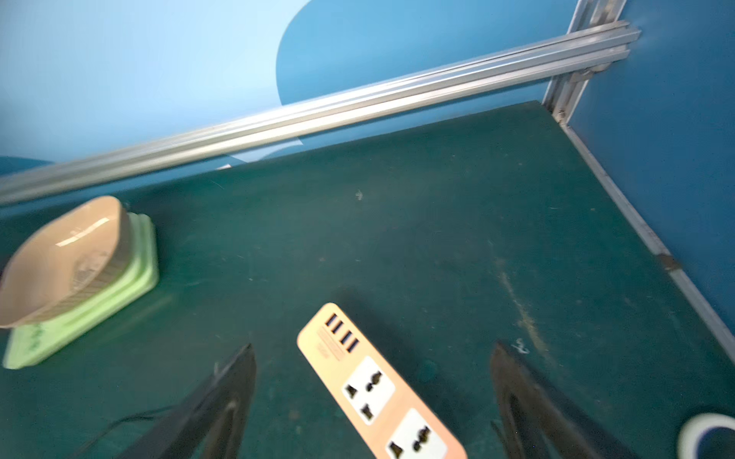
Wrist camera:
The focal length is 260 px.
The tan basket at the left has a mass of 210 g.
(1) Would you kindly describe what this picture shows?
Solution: The picture shows a dark green surface bordered by blue panels and metal rails, with a white power strip between two dark blurry gripper fingers, a tan basket with a pale green item under it at the left, and part of a round white object at the lower right.
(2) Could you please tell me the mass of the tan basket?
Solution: 210 g
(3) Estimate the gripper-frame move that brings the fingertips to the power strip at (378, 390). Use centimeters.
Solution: 0.7 centimeters to the right, 12.9 centimeters down and 6.8 centimeters forward in the gripper frame.
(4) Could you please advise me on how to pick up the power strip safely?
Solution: Grip it by the sides of its casing, keeping the gripper clear of the socket openings.
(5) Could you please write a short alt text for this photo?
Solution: A white power strip and a tan basket rest on a dark green surface beside blue panels.
